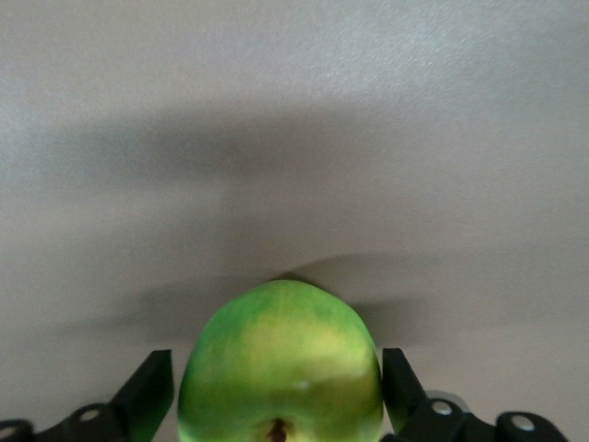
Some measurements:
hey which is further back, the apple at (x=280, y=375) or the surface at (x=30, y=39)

surface at (x=30, y=39)

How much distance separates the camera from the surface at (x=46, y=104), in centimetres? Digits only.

16.0

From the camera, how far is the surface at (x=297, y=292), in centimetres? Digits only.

14.9

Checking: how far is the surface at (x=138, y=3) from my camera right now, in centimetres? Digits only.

14.6

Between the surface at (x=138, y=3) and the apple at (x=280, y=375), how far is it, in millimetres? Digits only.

148

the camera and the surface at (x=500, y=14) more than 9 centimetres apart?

yes

